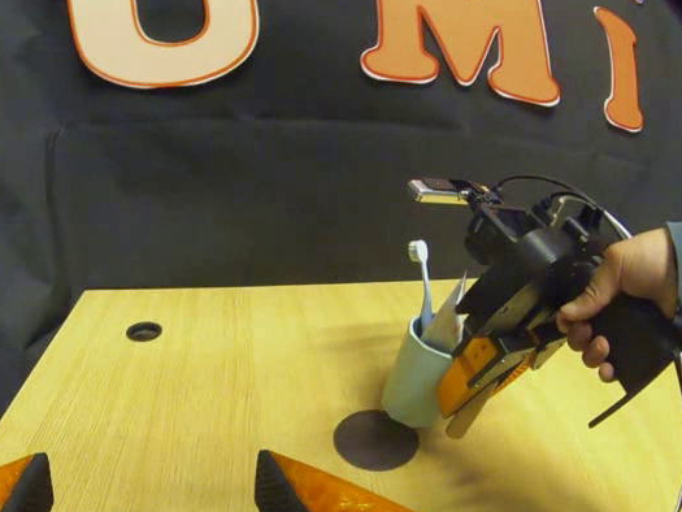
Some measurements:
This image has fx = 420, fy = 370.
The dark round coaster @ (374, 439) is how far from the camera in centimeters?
44.3
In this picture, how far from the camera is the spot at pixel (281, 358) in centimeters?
56.7
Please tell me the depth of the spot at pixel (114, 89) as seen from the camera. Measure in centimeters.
51.2
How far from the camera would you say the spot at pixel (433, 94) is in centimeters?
62.9
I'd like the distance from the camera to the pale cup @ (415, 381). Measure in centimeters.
40.3
